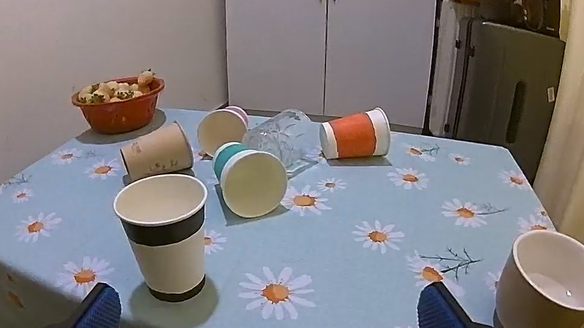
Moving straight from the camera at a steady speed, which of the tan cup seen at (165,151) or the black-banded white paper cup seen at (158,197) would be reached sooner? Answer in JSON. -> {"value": "the black-banded white paper cup"}
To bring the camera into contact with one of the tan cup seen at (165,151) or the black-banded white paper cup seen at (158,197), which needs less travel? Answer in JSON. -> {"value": "the black-banded white paper cup"}
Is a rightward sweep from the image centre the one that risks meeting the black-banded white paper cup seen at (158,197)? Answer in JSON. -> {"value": "no"}
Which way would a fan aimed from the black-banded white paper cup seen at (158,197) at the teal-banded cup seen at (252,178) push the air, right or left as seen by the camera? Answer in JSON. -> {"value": "right"}
